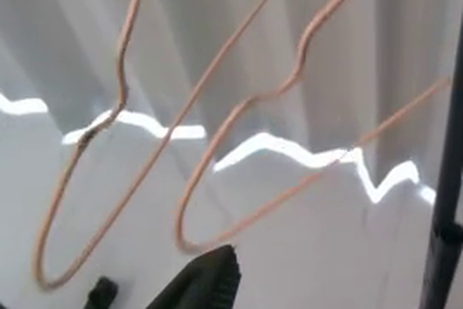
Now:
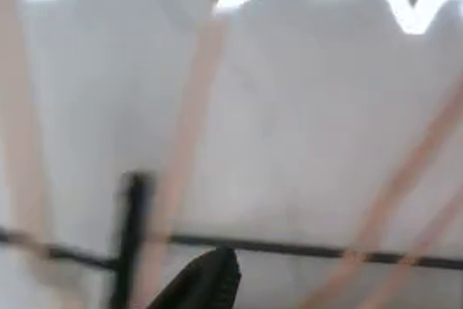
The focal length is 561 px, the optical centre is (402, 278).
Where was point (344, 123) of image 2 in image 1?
[306, 263]
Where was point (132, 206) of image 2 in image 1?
[93, 307]
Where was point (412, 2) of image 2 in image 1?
[375, 185]
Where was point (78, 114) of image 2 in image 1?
[73, 226]
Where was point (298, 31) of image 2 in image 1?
[281, 189]
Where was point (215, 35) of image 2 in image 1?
[211, 183]
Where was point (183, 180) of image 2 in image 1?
[152, 291]
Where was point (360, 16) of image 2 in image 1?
[334, 185]
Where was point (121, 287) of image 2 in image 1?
out of view
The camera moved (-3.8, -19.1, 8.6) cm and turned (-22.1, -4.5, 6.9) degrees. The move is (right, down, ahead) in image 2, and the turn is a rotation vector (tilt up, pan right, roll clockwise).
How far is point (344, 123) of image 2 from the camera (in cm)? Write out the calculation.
Same point in image 1: (306, 263)
Lens distortion: small
Without the rotation = (306, 263) rotated by (22.1, 4.5, -6.9) degrees = (330, 45)
Parallax in y = 45 - 123 = -78 px
Pixels from centre = 45 - 278 = -233 px
Depth = (focal length · move down - pixels from centre · move ahead) / parallax = (561 · (-19.1) - (-233) · 8.6) / (-78) = (-10715.1 - (-2003.8)) / (-78) = -8711.3 / (-78) = 111.7 cm
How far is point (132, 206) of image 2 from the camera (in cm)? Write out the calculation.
Same point in image 1: (93, 307)
Lens distortion: small
Without the rotation = (93, 307) rotated by (22.1, 4.5, -6.9) degrees = (129, 123)
Parallax in y = 123 - 206 = -83 px
Pixels from centre = 123 - 278 = -155 px
Depth = (focal length · move down - pixels from centre · move ahead) / parallax = (561 · (-19.1) - (-155) · 8.6) / (-83) = (-10715.1 - (-1333)) / (-83) = -9382.1 / (-83) = 113.0 cm
